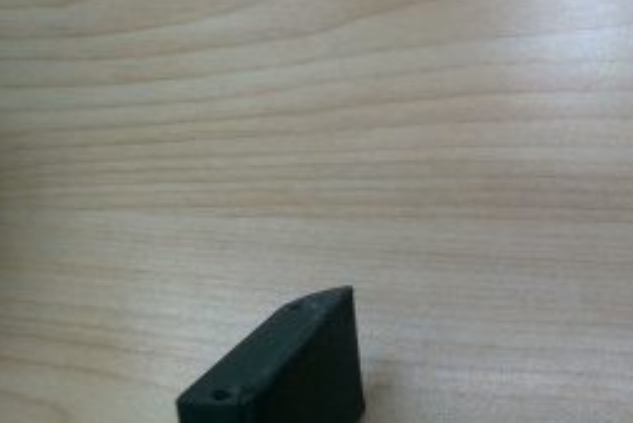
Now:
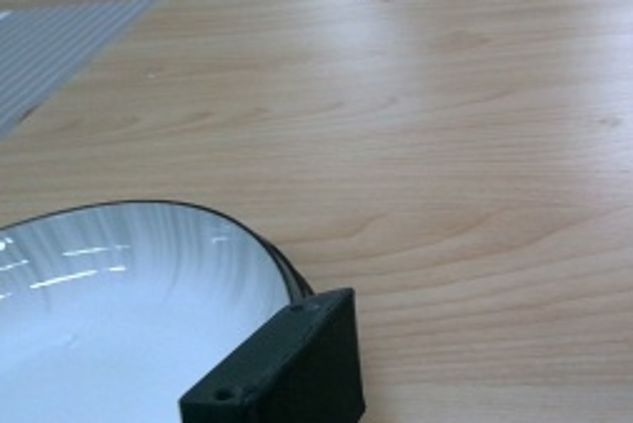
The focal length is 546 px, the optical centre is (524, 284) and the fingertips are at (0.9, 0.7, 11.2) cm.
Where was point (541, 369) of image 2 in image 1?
[302, 195]
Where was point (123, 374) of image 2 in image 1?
out of view
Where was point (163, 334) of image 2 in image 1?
out of view
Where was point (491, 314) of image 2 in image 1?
[246, 120]
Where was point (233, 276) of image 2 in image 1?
out of view
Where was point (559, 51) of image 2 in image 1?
out of view
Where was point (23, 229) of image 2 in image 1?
out of view
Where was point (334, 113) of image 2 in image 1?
out of view
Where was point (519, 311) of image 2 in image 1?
[287, 118]
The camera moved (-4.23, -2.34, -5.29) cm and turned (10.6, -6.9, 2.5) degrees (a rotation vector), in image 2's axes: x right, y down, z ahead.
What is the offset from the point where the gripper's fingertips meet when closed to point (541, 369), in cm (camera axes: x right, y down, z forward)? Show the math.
Same point in image 1: (302, 195)
Lens distortion: small
With the camera's turn undone = (302, 195) rotated by (-10.6, 6.9, -2.5) degrees = (376, 306)
Parallax in x = 376 - 541 = -165 px
Pixels from centre = 376 - 524 = -148 px
Depth = (focal length * move right - pixels from centre * move ahead) / parallax = (546 * (-4.23) - (-148) * (-5.29)) / (-165) = (-2309.58 - 782.92) / (-165) = -3092.5 / (-165) = 18.7 cm
Right of the camera = (x - centre x) * depth / focal length = (541 - 524) * 18.7 / 546 = 0.6 cm
Down from the camera = (y - centre y) * depth / focal length = (369 - 284) * 18.7 / 546 = 2.9 cm
Offset = (right, down, depth) - fingertips = (0.6, 2.9, 18.7) - (0.9, 0.7, 11.2) = (-0.3, 2.2, 7.5) cm
Between the fingers? no
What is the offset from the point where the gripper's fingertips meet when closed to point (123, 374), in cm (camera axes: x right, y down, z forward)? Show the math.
Same point in image 1: out of view, so can't triangulate
Depth ≈ 18.3 cm
Right of the camera ≈ -13.6 cm
Down from the camera ≈ 3.0 cm
Offset = (right, down, depth) - fingertips = (-13.6, 3.0, 18.3) - (0.9, 0.7, 11.2) = (-14.5, 2.3, 7.1) cm
Between the fingers? no
